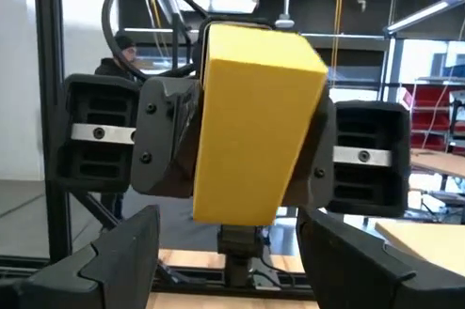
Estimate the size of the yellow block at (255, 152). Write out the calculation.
Physical size ≈ 6.4 cm
Endpoints: (247, 225), (270, 31)
Size in the image = sqrt((270 - 247)^2 + (225 - 31)^2) = 195 px
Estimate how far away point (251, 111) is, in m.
0.082
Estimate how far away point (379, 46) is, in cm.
416.6
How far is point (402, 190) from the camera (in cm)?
16.1
